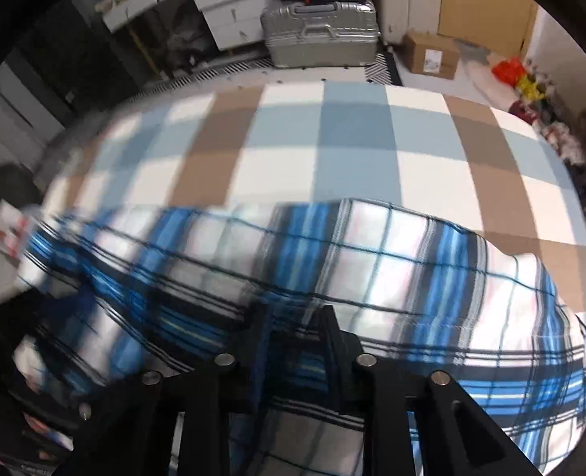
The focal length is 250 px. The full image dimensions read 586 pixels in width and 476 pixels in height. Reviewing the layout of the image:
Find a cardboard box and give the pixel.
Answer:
(432,55)

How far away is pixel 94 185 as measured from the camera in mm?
202

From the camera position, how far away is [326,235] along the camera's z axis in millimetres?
129

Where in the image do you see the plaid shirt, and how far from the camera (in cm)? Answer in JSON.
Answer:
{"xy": [389, 274], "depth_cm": 11.7}

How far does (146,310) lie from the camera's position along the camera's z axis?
13.9 cm

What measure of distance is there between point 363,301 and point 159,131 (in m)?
0.24

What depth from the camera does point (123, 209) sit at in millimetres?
174

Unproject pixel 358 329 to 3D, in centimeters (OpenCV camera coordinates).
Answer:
(3.2, 4.4, 11.1)

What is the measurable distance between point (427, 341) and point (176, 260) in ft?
0.50

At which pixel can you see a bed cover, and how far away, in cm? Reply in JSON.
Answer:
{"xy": [352, 159], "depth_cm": 14.5}

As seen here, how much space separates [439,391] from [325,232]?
0.309ft

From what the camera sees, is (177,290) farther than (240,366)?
Yes

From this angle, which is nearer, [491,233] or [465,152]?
[491,233]

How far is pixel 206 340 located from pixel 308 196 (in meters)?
0.10

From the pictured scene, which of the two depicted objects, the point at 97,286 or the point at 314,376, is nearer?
the point at 314,376

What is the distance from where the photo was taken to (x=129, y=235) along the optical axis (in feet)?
0.52

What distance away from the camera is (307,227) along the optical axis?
5.25 inches

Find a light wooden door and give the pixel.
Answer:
[484,7]

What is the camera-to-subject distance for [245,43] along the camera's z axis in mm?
886

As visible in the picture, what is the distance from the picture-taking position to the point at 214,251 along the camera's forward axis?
141mm

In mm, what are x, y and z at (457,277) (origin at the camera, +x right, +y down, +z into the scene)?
(86, 20, 107)

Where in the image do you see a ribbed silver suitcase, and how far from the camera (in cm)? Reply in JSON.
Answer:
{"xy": [321, 36], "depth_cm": 65.2}
